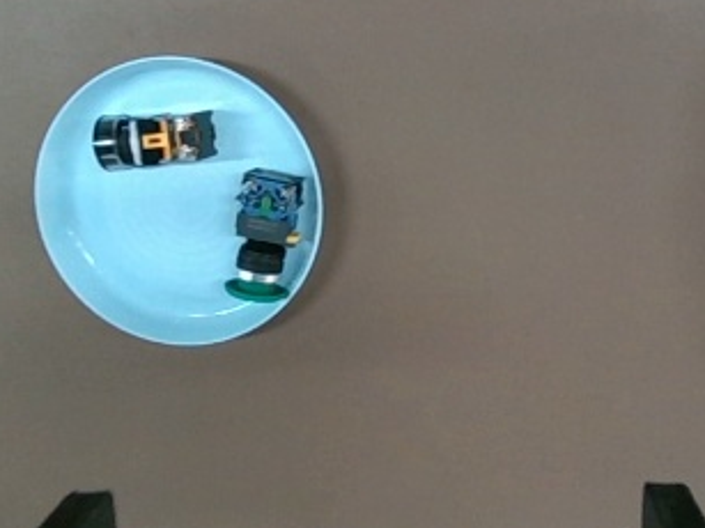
From the look of it, the small light blue plate located at (125, 265) is 60 centimeters from the camera.
Going straight from pixel (143, 72) to the orange switch located at (157, 138) covers 5 centimeters.
For pixel (86, 361) versus pixel (421, 79), closer to the camera is pixel (421, 79).
The orange switch located at (157, 138) is at a depth of 54 centimeters.
